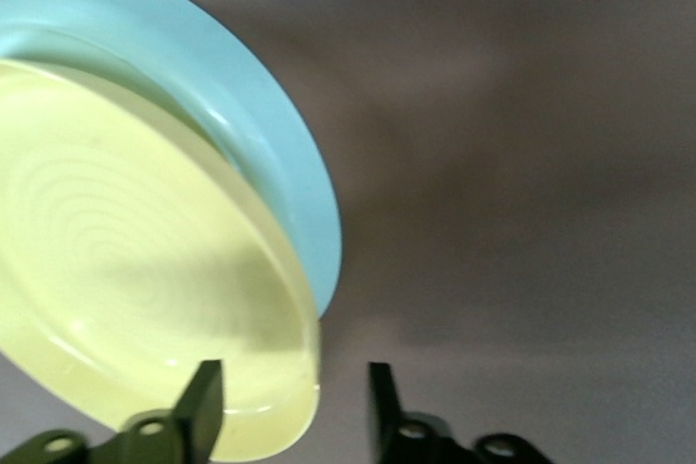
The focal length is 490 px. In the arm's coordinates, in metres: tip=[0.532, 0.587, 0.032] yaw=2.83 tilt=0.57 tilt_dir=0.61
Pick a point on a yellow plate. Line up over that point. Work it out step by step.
Yellow plate: pixel (95, 237)
Where the gripper would land: (313, 357)
Gap right in the image ≈ -0.093 m
Gap up in the image ≈ 0.028 m
Image right, in the arm's axes = (cos(yaw), sin(yaw)) = (cos(2.83), sin(2.83)) = (-0.952, 0.307)
Image up, in the arm's axes = (-sin(yaw), cos(yaw)) = (-0.307, -0.952)
Move = gap right × image right + gap up × image up = -0.093 × (-0.952, 0.307) + 0.028 × (-0.307, -0.952) = (0.080, -0.055) m
Goal = tip + move = (0.532, 0.587) + (0.080, -0.055) = (0.612, 0.532) m
Length of the move = √(0.080² + (-0.055)²) = 0.097 m
Lined up before moving (within 0.02 m)? 0.097 ≥ 0.02, so no
